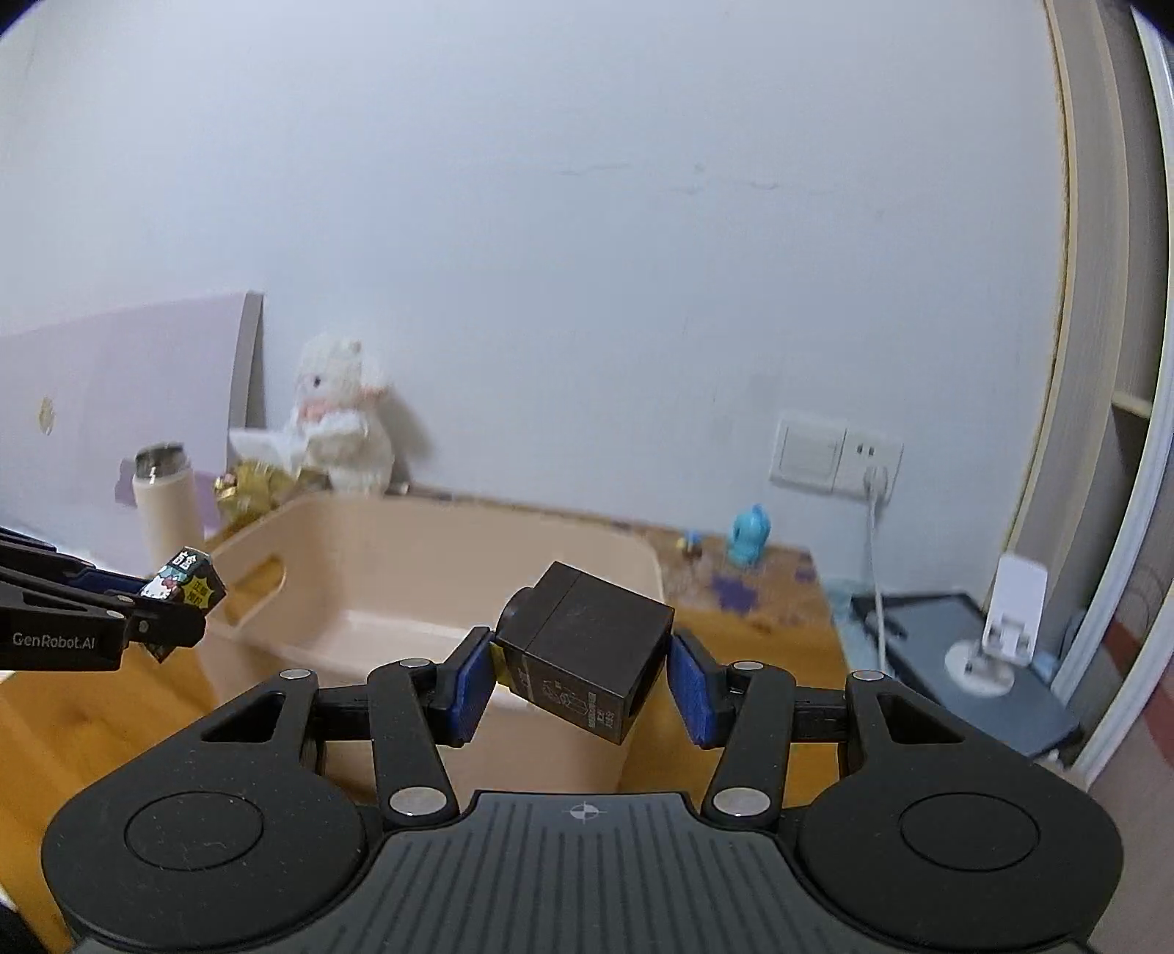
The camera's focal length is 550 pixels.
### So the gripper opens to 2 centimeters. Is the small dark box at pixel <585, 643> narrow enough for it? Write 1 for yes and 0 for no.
0

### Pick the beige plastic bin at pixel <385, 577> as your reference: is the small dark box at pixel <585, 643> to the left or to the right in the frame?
right

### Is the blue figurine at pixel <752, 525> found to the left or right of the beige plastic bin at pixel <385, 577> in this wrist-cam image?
right

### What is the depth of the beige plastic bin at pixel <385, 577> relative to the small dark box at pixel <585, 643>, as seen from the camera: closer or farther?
farther

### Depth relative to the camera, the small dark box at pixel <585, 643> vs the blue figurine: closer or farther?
closer

